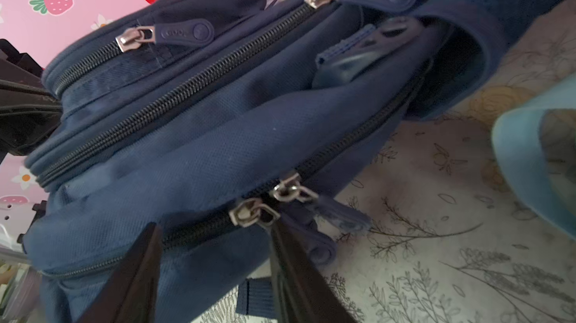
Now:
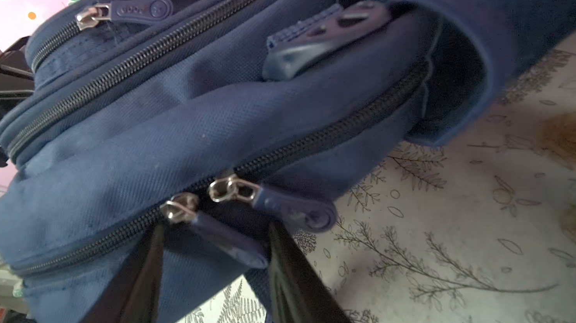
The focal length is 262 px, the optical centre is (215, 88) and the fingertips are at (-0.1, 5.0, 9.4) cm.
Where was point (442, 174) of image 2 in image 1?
[394, 147]
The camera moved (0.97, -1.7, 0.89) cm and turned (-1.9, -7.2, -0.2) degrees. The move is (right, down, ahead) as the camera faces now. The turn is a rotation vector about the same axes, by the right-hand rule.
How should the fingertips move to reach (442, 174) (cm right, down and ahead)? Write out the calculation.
In image 1: (394, 147)
Lens distortion: small
Corrected for the turn = (394, 147) rotated by (1.9, 7.2, 0.2) degrees = (445, 144)
Shift in y = 144 - 174 = -30 px
Pixels from centre = 144 - 88 = 56 px
Depth = (focal length × move down - pixels from centre × move ahead) / shift = (262 × (-1.7) - 56 × 0.89) / (-30) = (-445.4 - 49.84) / (-30) = -495.24 / (-30) = 16.5 cm
Right of the camera ≈ 14.4 cm
Down from the camera ≈ 5.1 cm
Offset = (right, down, depth) - fingertips = (14.4, 5.1, 16.5) - (-0.1, 5.0, 9.4) = (14.5, 0.1, 7.1) cm
Between the fingers? no
